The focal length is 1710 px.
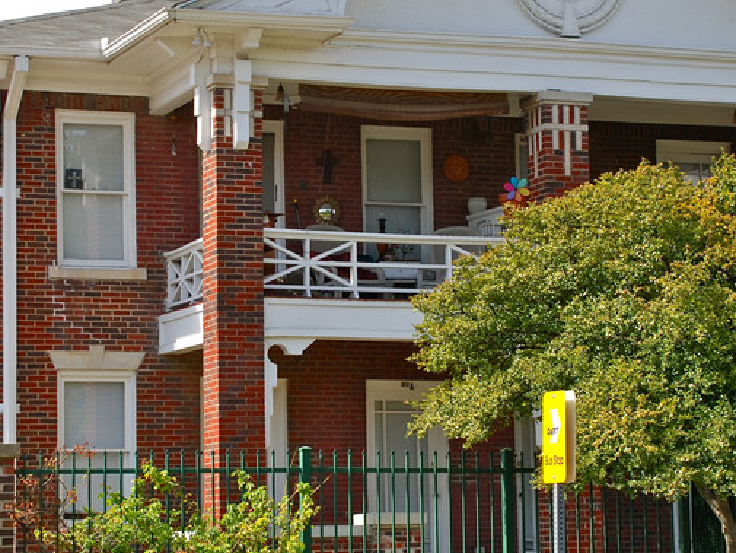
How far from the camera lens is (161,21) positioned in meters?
18.6

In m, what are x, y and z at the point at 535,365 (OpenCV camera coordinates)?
(1.46, 0.77, 14.88)

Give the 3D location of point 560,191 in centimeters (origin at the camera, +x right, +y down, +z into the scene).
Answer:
(227, -100, 2027)

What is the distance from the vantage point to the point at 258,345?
19.2 metres

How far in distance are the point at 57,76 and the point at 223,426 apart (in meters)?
4.85

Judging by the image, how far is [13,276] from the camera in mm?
20048

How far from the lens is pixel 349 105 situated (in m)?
21.0

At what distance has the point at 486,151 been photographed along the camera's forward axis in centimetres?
2300

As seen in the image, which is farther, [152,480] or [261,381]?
[261,381]

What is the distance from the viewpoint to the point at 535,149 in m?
20.5

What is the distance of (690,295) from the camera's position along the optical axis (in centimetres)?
1375

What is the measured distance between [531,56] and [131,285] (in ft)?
18.2

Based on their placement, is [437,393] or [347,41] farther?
[347,41]

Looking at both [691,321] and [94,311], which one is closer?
[691,321]

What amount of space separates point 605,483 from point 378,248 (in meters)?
7.87

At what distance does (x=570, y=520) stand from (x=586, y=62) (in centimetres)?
552

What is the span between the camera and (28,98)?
67.2 ft

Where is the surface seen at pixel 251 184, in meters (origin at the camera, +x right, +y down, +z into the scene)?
(-1.32, -1.04, 19.36)

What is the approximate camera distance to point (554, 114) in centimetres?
2054

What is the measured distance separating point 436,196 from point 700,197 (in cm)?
833

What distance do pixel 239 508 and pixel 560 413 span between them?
529 centimetres
